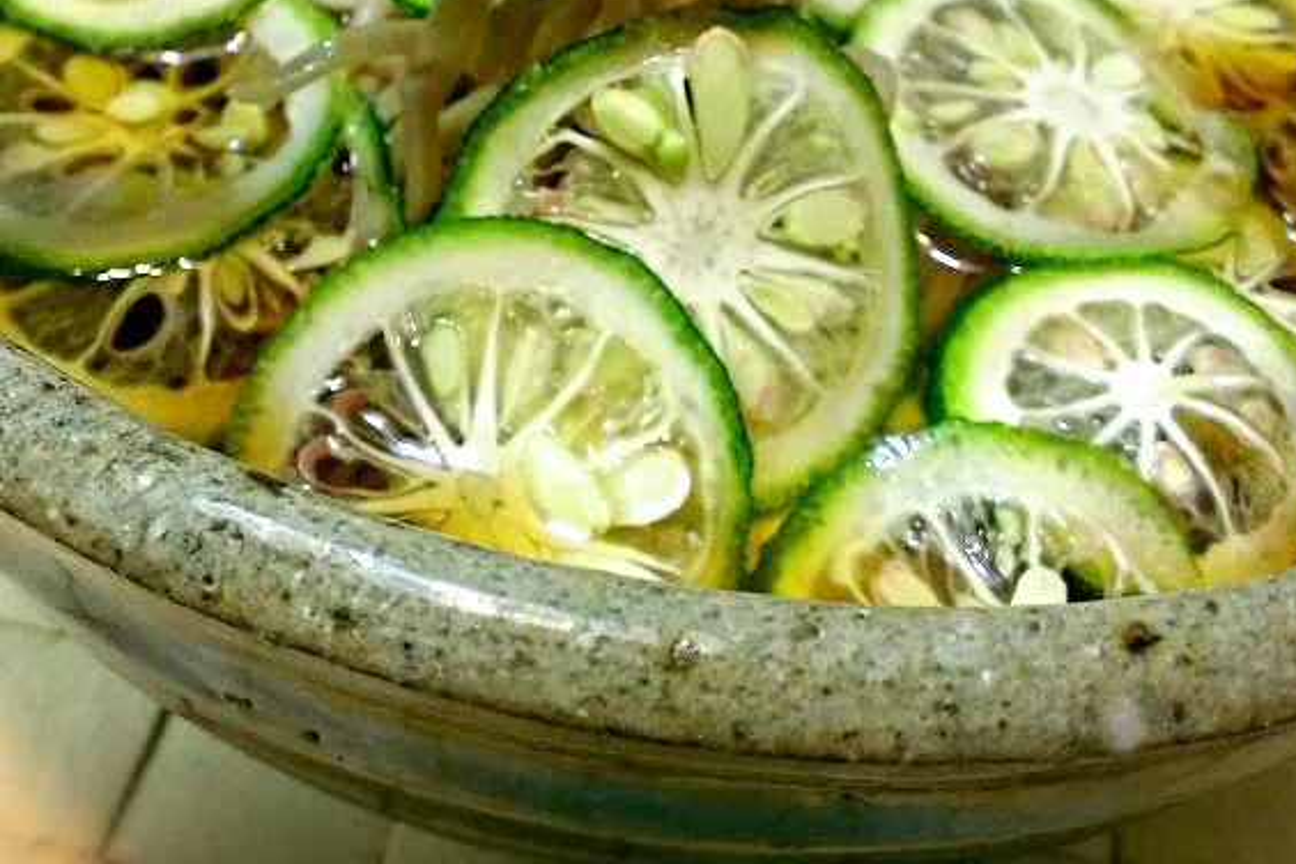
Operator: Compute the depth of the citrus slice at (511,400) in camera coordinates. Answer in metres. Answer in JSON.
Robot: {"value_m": 0.202}
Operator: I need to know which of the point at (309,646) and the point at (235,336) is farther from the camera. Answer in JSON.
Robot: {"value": "point at (235,336)"}
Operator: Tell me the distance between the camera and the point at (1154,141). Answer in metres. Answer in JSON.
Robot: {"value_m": 0.242}
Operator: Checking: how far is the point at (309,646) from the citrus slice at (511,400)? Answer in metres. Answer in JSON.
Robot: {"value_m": 0.042}
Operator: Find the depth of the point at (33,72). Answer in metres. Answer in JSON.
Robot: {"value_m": 0.235}
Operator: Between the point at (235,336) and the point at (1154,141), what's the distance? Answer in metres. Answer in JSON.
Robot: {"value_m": 0.086}
